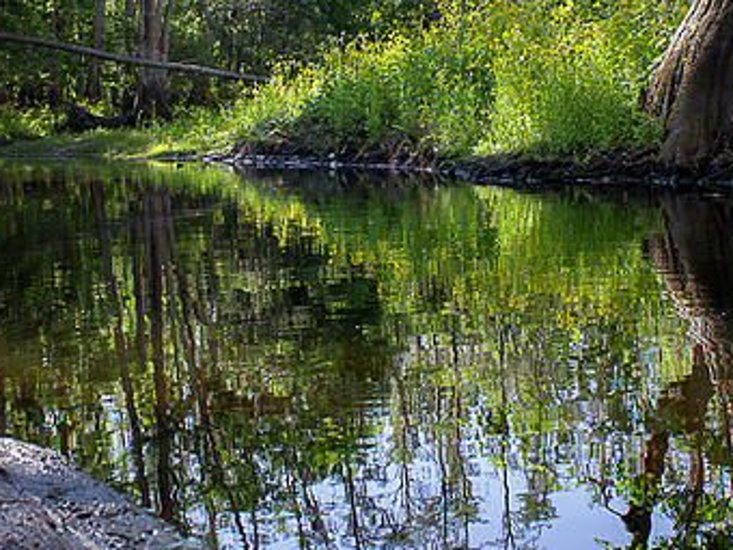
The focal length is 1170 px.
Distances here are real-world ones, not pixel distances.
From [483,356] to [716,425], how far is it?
1453mm

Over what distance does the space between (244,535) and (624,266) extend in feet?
15.5

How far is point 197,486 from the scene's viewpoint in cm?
372

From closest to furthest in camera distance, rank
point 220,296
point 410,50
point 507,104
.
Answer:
point 220,296 → point 507,104 → point 410,50

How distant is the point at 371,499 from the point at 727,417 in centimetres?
131

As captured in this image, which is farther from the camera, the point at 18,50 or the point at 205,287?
the point at 18,50

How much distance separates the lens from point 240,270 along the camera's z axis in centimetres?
835

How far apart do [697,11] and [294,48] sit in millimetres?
24291

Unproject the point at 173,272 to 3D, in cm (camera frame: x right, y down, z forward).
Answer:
(-136, -3, 831)

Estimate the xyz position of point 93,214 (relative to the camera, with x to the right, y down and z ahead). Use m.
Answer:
(-3.02, -0.68, 13.04)

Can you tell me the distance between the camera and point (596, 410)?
4.23 metres

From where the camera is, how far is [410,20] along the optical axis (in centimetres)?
3555

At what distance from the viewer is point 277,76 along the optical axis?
2458cm

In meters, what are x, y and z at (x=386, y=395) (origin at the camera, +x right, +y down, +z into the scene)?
(0.08, 0.47, 4.65)

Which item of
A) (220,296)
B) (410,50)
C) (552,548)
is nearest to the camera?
(552,548)

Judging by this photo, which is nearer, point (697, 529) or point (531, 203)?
point (697, 529)

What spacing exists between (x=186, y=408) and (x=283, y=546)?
149 cm

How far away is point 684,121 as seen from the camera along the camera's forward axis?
496 inches

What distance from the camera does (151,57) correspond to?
28.4 m

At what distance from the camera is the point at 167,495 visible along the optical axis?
3.65m

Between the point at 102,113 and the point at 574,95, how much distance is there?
2053cm

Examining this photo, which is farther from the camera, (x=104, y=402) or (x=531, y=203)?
(x=531, y=203)

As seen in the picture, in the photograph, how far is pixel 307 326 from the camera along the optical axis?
6.20 m
